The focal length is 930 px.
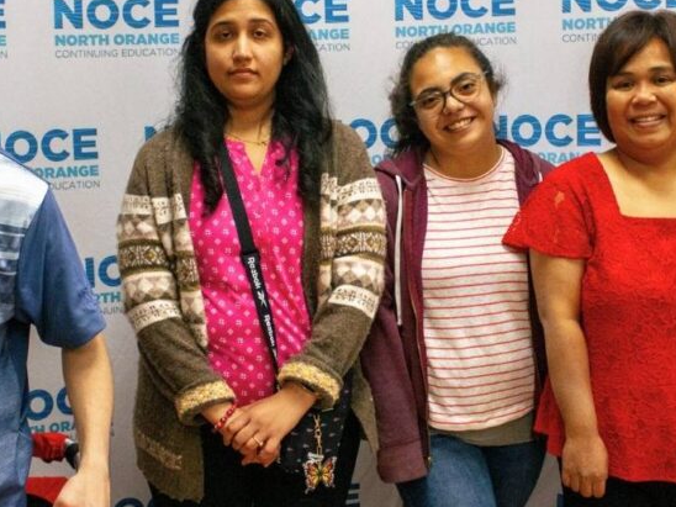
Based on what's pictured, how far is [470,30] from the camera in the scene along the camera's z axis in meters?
2.75

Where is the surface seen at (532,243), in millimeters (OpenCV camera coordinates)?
(411, -21, 1960)

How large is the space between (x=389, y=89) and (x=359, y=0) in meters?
0.27

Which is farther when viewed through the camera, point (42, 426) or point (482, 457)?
point (42, 426)

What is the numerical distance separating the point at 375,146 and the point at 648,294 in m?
1.13

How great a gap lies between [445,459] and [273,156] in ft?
2.59

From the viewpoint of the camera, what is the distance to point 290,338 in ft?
6.39

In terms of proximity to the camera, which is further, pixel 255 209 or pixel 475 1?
pixel 475 1

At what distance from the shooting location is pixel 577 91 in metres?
2.77

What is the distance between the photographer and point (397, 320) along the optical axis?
2.13 meters

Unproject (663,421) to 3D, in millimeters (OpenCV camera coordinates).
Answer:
(667, 344, 1902)

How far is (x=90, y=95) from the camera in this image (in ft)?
8.76

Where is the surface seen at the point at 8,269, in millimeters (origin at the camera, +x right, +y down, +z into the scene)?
(-559, 27, 1582)

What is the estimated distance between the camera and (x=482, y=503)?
83.1 inches

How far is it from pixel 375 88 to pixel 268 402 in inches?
47.3

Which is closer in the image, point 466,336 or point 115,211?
point 466,336

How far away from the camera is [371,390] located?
211cm

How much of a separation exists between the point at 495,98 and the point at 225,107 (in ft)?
2.11

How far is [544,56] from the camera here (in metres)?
2.76

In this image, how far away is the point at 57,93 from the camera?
2.66 m

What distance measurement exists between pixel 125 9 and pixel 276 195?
39.7 inches
